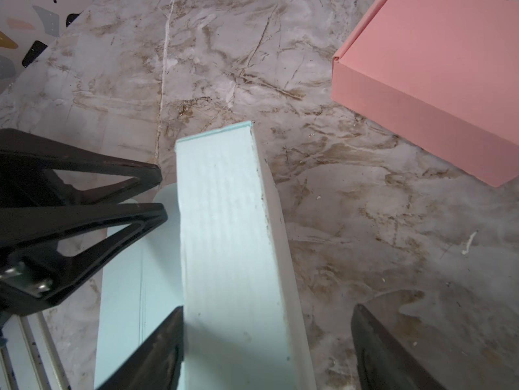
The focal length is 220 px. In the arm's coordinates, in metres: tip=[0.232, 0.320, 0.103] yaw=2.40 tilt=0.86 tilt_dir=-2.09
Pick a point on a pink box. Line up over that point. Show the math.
Pink box: at (466, 74)
Going straight down, the gripper lands at: (266, 317)
Gap right in the picture ≈ 0.133 m
Gap up in the picture ≈ 0.138 m
Picture right, in the arm's axes = (cos(yaw), sin(yaw)) = (cos(2.40), sin(2.40)) = (-0.737, 0.675)
Picture up, in the arm's axes = (-sin(yaw), cos(yaw)) = (-0.675, -0.737)
Move = gap right * picture right + gap up * picture up = 0.133 * (-0.737, 0.675) + 0.138 * (-0.675, -0.737) = (-0.191, -0.012) m
Target = tip + move = (0.232, 0.320) + (-0.191, -0.012) = (0.041, 0.308) m
Length of the move = sqrt((-0.191)^2 + (-0.012)^2) = 0.191 m
Lined up to begin with (within 0.02 m)? 0.191 >= 0.02, so no
